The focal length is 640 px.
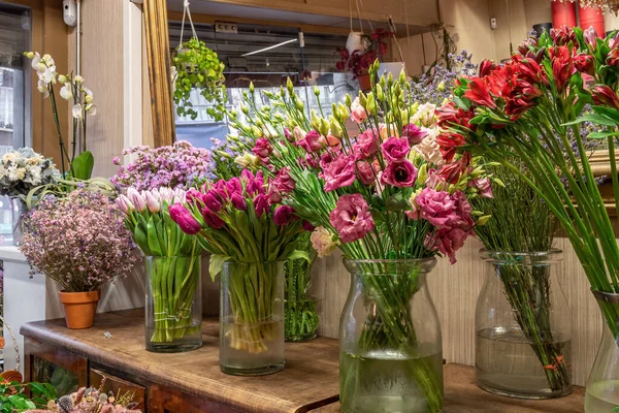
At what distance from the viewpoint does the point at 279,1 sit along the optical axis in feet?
5.64

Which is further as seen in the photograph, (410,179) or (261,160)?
(261,160)

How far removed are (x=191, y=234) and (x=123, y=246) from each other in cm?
40

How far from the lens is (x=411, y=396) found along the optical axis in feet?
2.72

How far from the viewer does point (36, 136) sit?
2105 millimetres

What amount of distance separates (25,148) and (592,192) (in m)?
1.64

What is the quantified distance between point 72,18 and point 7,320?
996 millimetres

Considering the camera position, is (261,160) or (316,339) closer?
(261,160)

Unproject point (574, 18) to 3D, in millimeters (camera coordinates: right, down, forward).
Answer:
(442, -315, 1064)

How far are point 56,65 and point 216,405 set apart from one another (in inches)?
61.3

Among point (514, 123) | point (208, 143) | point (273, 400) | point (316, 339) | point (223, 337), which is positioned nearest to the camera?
point (514, 123)

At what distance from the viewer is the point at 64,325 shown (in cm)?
152

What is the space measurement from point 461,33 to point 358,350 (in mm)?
701

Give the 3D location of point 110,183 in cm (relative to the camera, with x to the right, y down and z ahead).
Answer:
(-54, -6, 174)

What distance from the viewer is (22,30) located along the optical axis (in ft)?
6.84

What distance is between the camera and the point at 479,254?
3.42ft

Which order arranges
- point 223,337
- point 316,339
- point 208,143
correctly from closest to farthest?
1. point 223,337
2. point 316,339
3. point 208,143

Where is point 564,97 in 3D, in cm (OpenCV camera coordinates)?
(28, -12, 70)

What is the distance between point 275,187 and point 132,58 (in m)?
1.13

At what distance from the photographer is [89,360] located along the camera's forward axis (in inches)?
50.9

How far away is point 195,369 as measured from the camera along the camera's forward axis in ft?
3.66

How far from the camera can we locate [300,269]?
1.32 meters

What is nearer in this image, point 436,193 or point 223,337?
point 436,193
